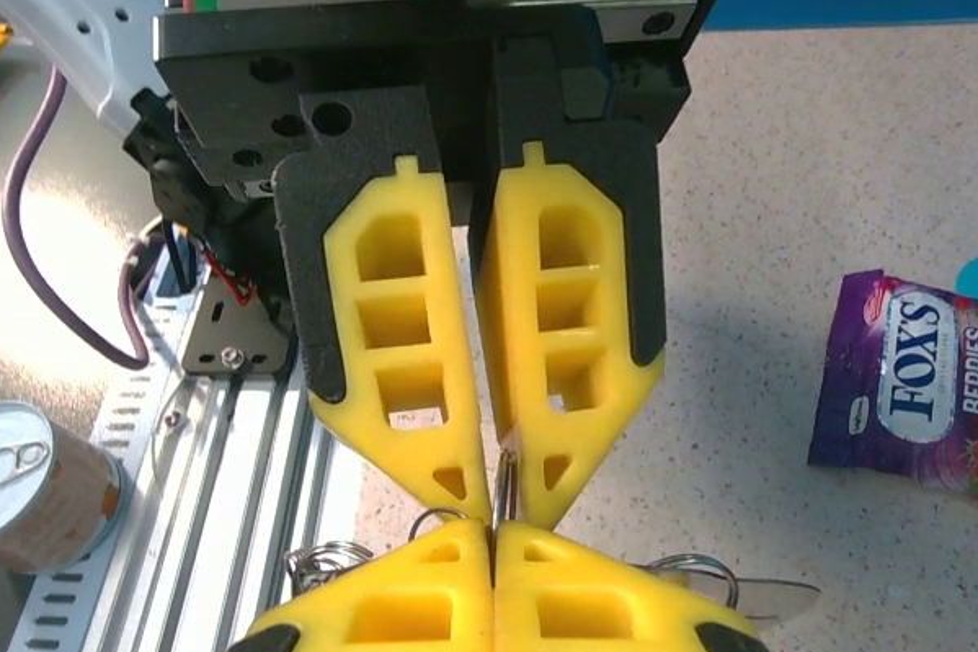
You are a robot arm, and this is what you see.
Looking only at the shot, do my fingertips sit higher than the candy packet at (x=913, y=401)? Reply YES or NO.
NO
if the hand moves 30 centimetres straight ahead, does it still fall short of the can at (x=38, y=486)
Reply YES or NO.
NO
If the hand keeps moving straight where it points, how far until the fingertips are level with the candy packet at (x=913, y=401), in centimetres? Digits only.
21.9
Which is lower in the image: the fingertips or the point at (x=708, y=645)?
the point at (x=708, y=645)
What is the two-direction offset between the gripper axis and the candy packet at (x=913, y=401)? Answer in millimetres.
right: 228 / down: 119
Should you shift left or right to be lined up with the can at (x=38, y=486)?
left
